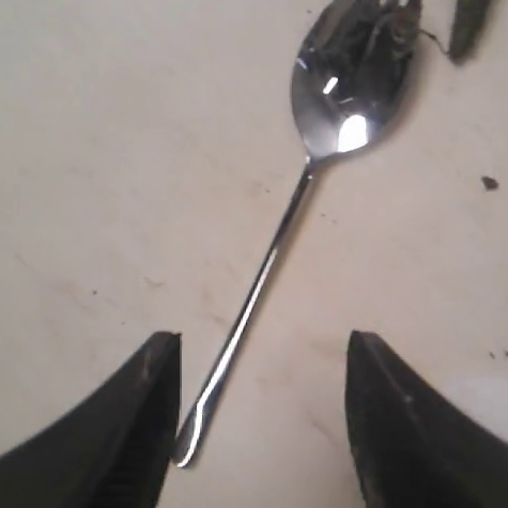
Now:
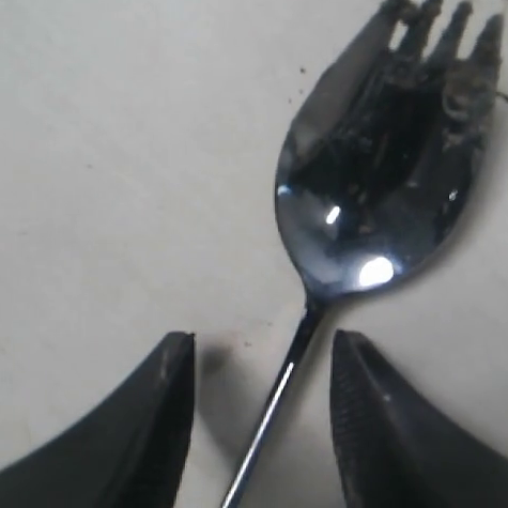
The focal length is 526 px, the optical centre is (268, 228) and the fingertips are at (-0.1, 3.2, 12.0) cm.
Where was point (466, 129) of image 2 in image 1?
[404, 49]
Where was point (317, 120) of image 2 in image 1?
[320, 35]
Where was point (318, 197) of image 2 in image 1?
[320, 74]
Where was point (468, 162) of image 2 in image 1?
[406, 65]
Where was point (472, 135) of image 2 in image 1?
[407, 52]
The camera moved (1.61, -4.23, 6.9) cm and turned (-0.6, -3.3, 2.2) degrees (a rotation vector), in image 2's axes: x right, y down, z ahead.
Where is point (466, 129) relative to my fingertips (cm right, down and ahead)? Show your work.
In image 1: (404, 49)
Lens distortion: small
With the camera's turn undone = (404, 49) rotated by (0.6, 3.3, -2.2) degrees = (430, 34)
Shift in y = 34 - 129 = -95 px
Pixels from centre = 34 - 228 = -194 px
Depth = (focal length · move down - pixels from centre · move ahead) / shift = (526 · (-4.23) - (-194) · 6.9) / (-95) = (-2224.98 - (-1338.6)) / (-95) = -886.38 / (-95) = 9.3 cm
Right of the camera = (x - centre x) · depth / focal length = (466 - 268) · 9.3 / 526 = 3.5 cm
Down from the camera = (y - centre y) · depth / focal length = (129 - 228) · 9.3 / 526 = -1.8 cm
Offset = (right, down, depth) - fingertips = (3.5, -1.8, 9.3) - (-0.1, 3.2, 12.0) = (3.6, -5.0, -2.7) cm
Between the fingers? no
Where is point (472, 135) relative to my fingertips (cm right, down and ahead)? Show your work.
In image 1: (407, 52)
Lens distortion: small
With the camera's turn undone = (407, 52) rotated by (0.6, 3.3, -2.2) degrees = (433, 37)
Shift in y = 37 - 135 = -98 px
Pixels from centre = 37 - 228 = -191 px
Depth = (focal length · move down - pixels from centre · move ahead) / shift = (526 · (-4.23) - (-191) · 6.9) / (-98) = (-2224.98 - (-1317.9)) / (-98) = -907.08 / (-98) = 9.3 cm
Right of the camera = (x - centre x) · depth / focal length = (472 - 268) · 9.3 / 526 = 3.6 cm
Down from the camera = (y - centre y) · depth / focal length = (135 - 228) · 9.3 / 526 = -1.6 cm
Offset = (right, down, depth) - fingertips = (3.6, -1.6, 9.3) - (-0.1, 3.2, 12.0) = (3.7, -4.8, -2.7) cm
Between the fingers? no
